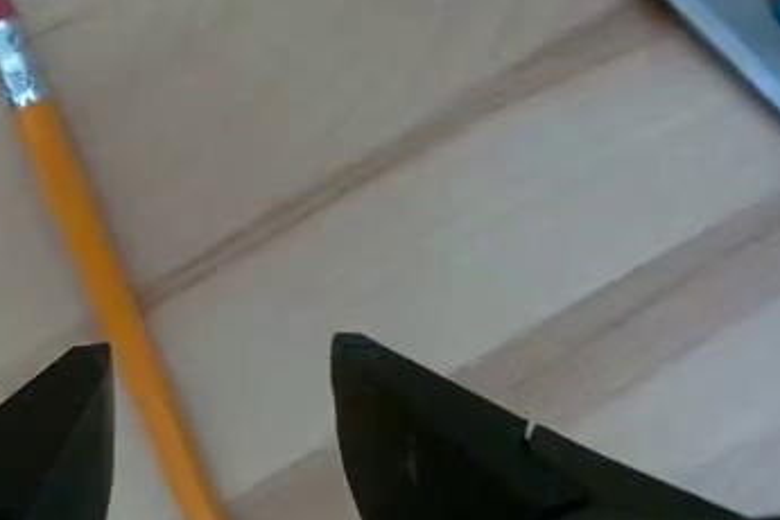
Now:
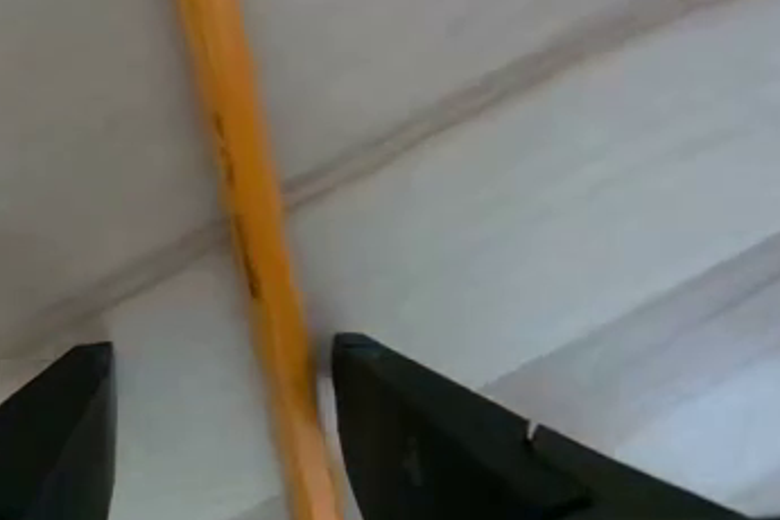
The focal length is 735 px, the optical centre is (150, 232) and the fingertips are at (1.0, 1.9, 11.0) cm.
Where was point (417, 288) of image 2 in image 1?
[341, 317]
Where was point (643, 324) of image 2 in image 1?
[545, 339]
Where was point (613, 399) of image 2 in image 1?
[547, 400]
